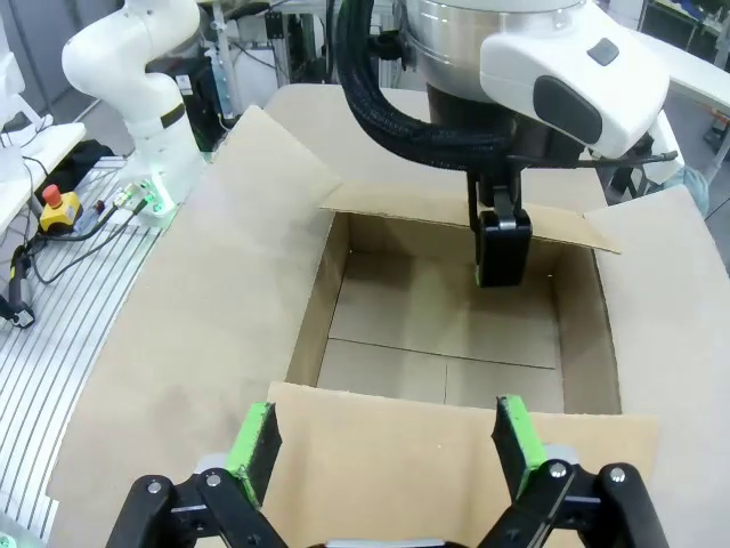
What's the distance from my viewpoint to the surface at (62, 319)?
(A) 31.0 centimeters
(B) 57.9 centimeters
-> (B)
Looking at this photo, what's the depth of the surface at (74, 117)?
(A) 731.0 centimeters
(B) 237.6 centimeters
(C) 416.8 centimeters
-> (B)
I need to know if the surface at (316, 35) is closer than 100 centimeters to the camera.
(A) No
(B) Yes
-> (A)
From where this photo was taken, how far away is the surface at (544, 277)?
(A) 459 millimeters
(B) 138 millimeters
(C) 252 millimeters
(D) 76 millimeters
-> (A)
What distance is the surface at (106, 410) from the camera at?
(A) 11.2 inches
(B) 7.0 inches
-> (B)
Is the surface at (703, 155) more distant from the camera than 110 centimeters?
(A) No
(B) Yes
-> (B)
